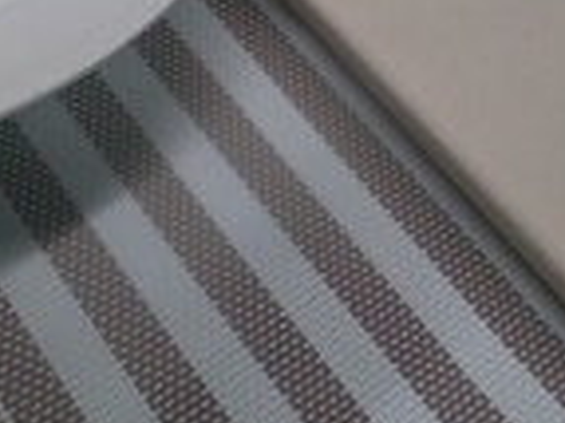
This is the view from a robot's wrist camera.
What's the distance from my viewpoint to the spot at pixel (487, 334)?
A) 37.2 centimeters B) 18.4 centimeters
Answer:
B) 18.4 centimeters
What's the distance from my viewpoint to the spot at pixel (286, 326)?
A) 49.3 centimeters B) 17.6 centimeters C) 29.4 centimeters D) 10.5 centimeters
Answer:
B) 17.6 centimeters
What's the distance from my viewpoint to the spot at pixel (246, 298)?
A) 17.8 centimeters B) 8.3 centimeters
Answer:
A) 17.8 centimeters
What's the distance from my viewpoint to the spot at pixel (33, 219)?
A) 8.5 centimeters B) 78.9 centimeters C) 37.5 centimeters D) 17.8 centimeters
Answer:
D) 17.8 centimeters
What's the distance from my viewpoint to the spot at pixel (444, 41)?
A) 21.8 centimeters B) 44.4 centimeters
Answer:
A) 21.8 centimeters
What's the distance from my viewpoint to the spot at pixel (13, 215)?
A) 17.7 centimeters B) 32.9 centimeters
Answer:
A) 17.7 centimeters
